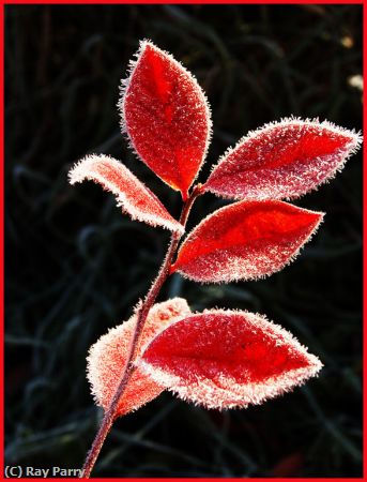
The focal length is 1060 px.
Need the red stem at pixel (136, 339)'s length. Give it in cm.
5.3 cm.
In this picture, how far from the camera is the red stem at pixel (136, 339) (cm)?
18.4 cm.
